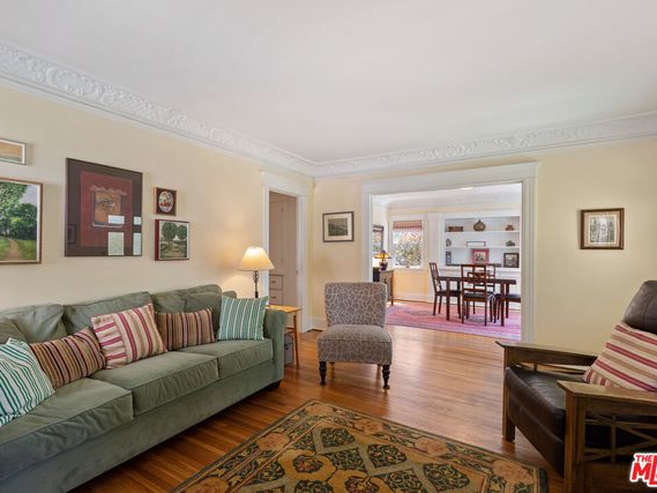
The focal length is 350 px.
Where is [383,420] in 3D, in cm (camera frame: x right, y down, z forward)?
(41, 130, 259)

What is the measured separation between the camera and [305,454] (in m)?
2.15

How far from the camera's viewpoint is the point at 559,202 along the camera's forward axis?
12.9 ft

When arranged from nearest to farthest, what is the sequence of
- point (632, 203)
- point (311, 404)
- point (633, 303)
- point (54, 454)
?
point (54, 454)
point (633, 303)
point (311, 404)
point (632, 203)

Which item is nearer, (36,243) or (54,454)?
(54,454)

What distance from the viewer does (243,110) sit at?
3.24 metres

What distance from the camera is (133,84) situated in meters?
2.72

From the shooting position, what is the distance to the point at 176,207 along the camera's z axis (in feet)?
11.1

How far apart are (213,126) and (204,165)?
0.42 m

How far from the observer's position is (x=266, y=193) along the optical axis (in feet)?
14.8

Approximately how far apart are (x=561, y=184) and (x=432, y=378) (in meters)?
2.56

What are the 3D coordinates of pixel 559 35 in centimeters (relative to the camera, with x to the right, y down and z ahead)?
(139, -128, 215)

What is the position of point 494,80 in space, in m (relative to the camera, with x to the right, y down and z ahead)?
(1.27, -1.28, 2.72)

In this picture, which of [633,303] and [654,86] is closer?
[633,303]

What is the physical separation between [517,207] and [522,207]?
4.17 metres

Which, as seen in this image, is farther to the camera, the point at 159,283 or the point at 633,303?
the point at 159,283

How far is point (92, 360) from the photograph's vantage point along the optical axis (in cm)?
221

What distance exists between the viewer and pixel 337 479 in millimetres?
1929

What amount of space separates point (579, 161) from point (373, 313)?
2.76m

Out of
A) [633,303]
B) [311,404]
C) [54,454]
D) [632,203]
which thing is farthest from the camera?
[632,203]

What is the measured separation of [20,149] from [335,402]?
2996 mm

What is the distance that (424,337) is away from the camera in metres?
5.11

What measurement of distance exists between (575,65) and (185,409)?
142 inches
